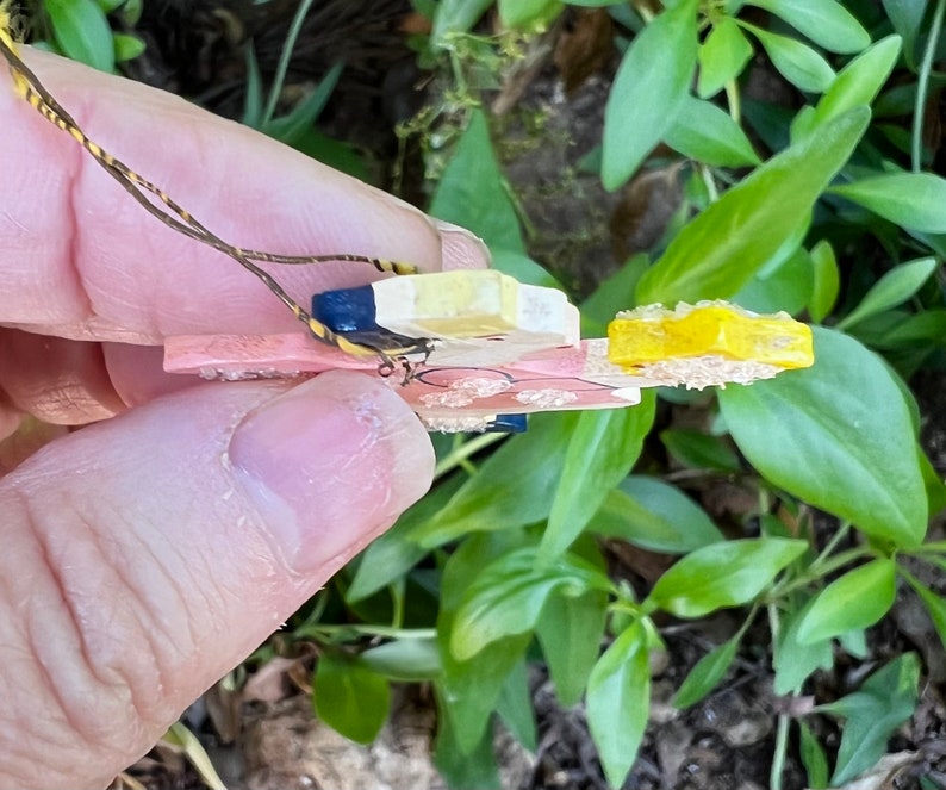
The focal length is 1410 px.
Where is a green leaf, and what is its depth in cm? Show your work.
Pixel: (750, 219)
Edges: (640, 303), (869, 114)
Apparent span = √((869 - 640)² + (303 - 114)²) = 297 px
Physical span ≈ 3.3 cm
Distance from the camera = focal length · physical span / apparent span = 1410 · 3.3 / 297 = 15.7 cm
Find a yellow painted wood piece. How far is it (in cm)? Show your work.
Pixel: (708, 335)
Edges: (608, 333), (810, 340)
Apparent span = √((810 - 608)² + (340 - 333)²) = 202 px
Physical span ≈ 1.8 cm
Distance from the camera = focal length · physical span / apparent span = 1410 · 1.8 / 202 = 12.6 cm
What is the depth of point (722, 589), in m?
0.189
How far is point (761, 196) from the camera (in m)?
0.157
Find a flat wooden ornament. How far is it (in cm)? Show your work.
Pixel: (508, 346)
Edges: (169, 346), (808, 350)
Apparent span = √((808 - 169)² + (350 - 346)²) = 639 px
Physical span ≈ 6.0 cm
Distance from the camera = focal length · physical span / apparent span = 1410 · 6.0 / 639 = 13.2 cm
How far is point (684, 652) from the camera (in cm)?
23.9
